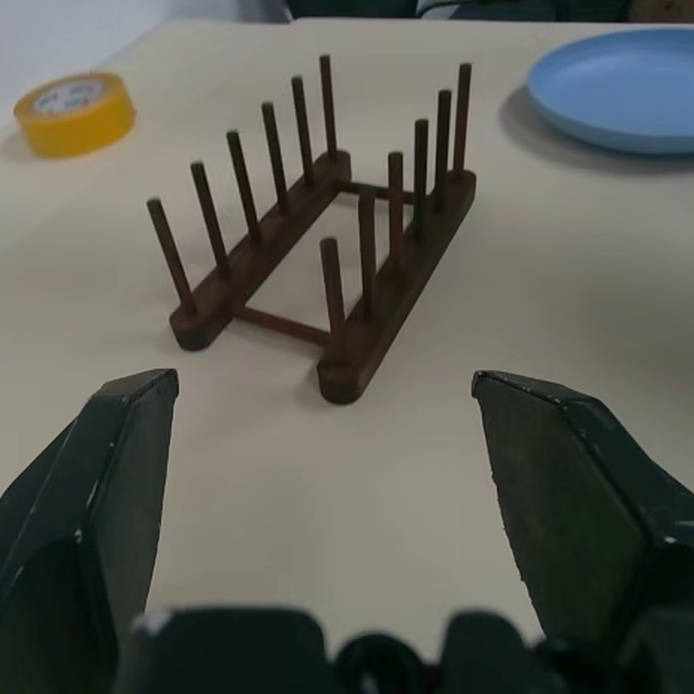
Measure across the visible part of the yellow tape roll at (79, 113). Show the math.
Real span ≈ 9.9 cm
Edges: (26, 135), (127, 94)
Span in the image = √((127 - 26)² + (135 - 94)²) = 109 px
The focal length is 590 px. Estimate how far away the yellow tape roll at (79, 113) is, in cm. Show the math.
Depth = focal length · real span / span in the image = 590 · 9.9 / 109 = 53.6 cm
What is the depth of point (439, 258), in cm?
35.1
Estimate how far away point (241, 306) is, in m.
0.339
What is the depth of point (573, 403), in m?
0.079
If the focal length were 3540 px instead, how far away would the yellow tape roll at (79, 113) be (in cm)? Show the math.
Depth = focal length · real span / span in the image = 3540 · 9.9 / 109 = 321.5 cm
